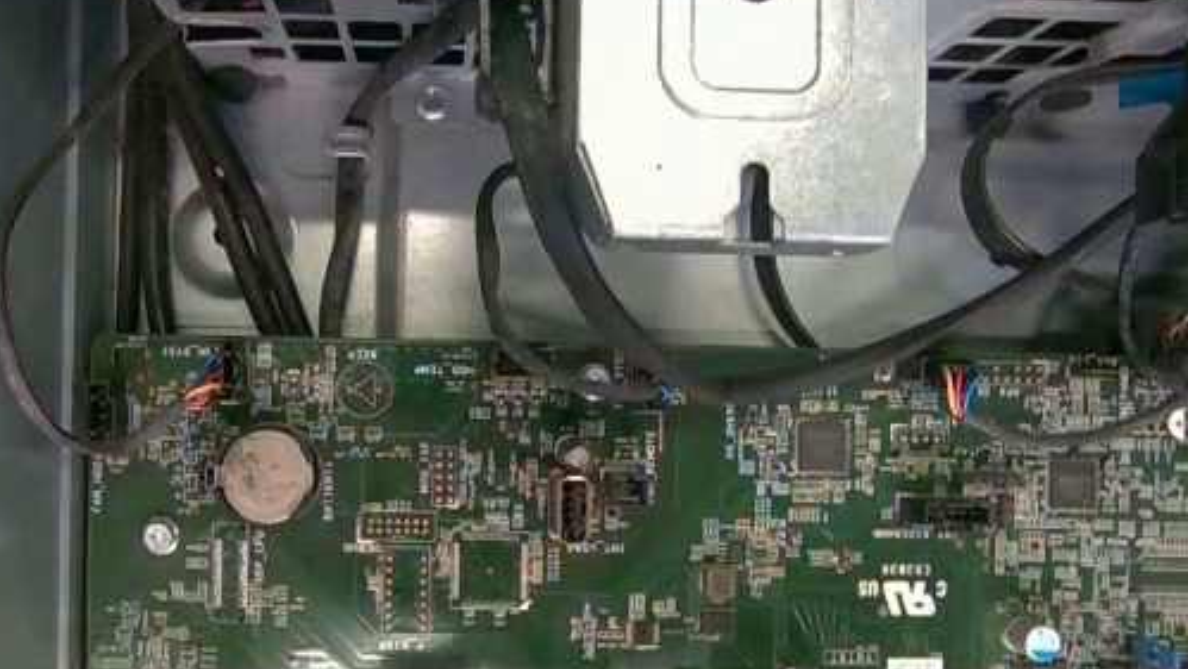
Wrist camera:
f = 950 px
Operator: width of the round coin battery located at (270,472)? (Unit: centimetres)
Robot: 2 cm.
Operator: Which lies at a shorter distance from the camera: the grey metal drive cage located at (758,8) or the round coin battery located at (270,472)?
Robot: The grey metal drive cage.
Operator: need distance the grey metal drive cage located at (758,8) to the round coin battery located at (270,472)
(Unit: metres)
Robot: 0.13 m.
